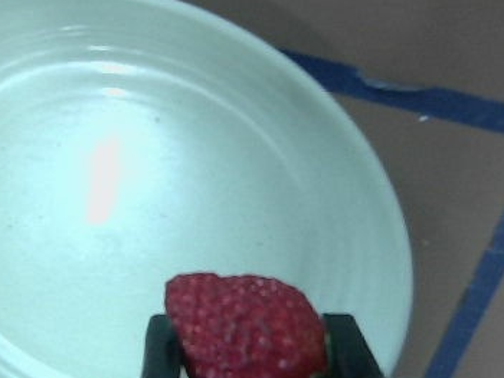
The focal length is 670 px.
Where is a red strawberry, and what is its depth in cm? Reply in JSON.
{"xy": [249, 332], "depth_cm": 13.6}
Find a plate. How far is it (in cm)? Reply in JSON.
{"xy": [48, 148], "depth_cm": 22.3}
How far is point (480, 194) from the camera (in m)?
0.217
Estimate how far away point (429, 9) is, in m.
0.192
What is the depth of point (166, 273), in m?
0.241
